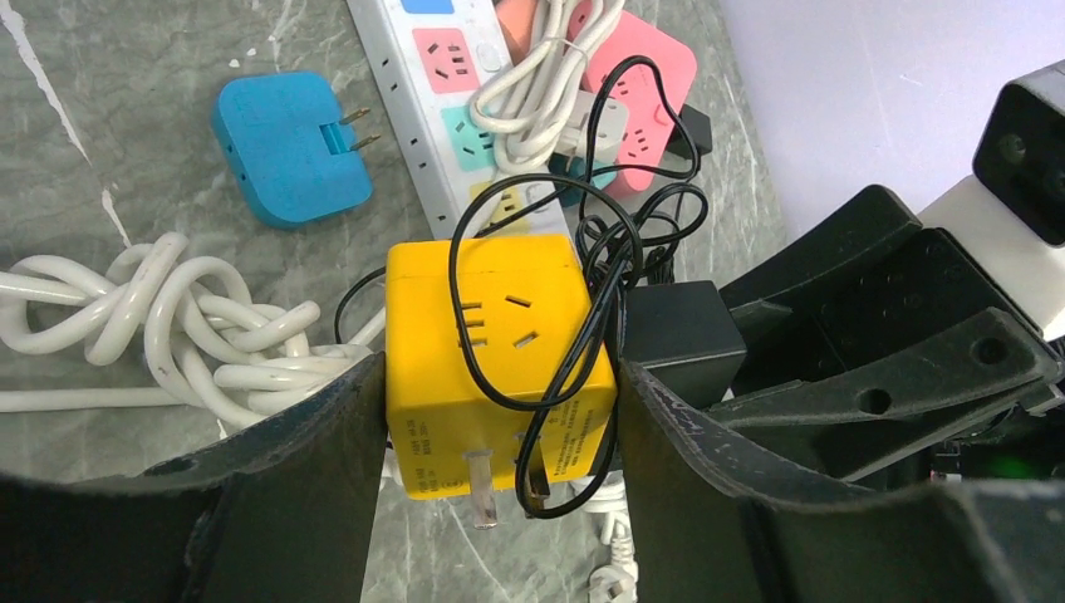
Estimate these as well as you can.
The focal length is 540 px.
Input: dist the yellow cube socket at (523,289) to the plug at (290,143)?
Output: About 15.1 cm, straight-line.
Input: Does the width of the plug at (290,143) exceed 4 cm?
Output: yep
Input: Could you figure out which of the plug at (290,143) and the yellow cube socket at (523,289) is farther away?
Output: It's the plug.
